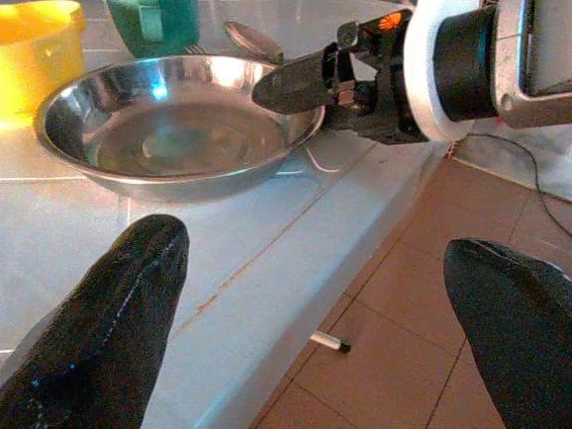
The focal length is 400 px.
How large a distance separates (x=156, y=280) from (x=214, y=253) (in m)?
0.110

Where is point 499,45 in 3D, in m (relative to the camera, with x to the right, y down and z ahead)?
(0.080, -0.063, 0.150)

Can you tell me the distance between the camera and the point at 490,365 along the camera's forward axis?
80mm

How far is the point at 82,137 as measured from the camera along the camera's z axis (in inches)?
9.50

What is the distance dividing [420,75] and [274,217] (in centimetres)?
9.5

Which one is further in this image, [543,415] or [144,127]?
[144,127]

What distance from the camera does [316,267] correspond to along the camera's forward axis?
18.3 cm

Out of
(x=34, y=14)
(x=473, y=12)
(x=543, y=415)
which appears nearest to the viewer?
(x=543, y=415)

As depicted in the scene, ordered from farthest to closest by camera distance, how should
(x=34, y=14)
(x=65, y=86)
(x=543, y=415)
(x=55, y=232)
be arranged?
(x=34, y=14) → (x=65, y=86) → (x=55, y=232) → (x=543, y=415)

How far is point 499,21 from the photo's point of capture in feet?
0.491

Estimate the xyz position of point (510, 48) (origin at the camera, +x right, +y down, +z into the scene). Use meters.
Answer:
(0.083, -0.061, 0.148)

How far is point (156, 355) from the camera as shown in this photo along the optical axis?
8.1 cm

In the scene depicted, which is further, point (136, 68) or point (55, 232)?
point (136, 68)

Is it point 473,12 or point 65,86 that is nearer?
point 473,12

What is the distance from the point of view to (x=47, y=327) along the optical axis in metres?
0.063

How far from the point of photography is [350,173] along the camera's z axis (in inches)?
9.43

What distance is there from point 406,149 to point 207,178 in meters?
0.140

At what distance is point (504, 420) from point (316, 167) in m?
0.183

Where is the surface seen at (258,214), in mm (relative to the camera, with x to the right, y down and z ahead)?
(-14, 0, 212)

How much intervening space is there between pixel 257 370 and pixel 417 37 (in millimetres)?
147

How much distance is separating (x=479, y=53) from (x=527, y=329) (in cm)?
12.4

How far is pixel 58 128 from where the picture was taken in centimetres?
22.7

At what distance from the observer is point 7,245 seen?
191mm
